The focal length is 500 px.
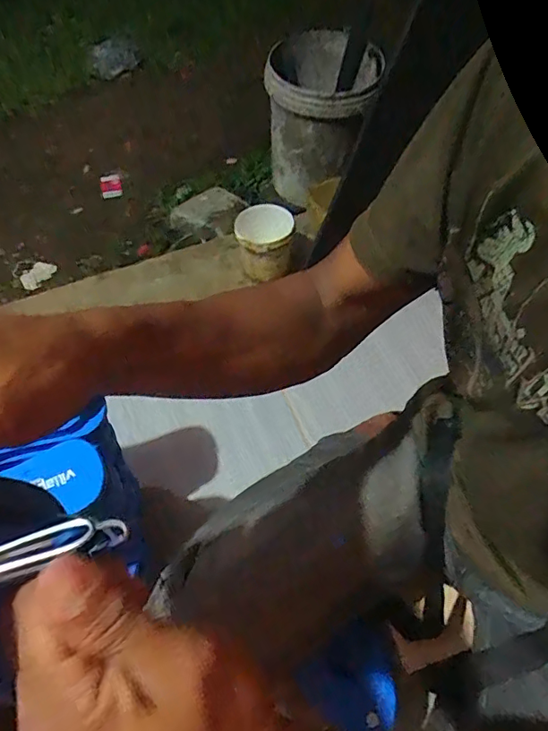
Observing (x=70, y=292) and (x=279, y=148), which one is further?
(x=279, y=148)

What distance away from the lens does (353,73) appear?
1.316 metres

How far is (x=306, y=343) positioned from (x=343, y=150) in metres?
1.108

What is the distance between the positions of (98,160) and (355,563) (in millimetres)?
1514

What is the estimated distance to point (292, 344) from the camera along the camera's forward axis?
1.081 feet

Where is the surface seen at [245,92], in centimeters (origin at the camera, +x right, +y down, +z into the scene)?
(-9.9, -95.8, 175.0)

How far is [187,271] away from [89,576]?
3.278ft

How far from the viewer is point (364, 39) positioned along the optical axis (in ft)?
4.039

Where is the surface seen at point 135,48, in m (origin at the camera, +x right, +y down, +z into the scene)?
(-0.490, -1.122, 1.765)

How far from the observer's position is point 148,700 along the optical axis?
0.146 meters

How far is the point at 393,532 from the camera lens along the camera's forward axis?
1.459ft

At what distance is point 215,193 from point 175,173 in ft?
0.865

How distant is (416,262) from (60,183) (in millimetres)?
1599

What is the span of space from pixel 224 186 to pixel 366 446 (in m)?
1.167

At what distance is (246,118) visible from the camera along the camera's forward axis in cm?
178.2

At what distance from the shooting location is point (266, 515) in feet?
1.462

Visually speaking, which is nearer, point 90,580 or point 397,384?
point 90,580

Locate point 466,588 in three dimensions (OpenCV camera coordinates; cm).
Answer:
(18.1, 20.9, 46.8)

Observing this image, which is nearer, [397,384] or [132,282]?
[397,384]

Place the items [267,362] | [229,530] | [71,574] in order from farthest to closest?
[229,530]
[267,362]
[71,574]

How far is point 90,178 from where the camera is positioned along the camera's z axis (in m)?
1.483

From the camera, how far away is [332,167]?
1.322m

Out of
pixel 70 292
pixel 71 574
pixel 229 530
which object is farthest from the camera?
pixel 70 292
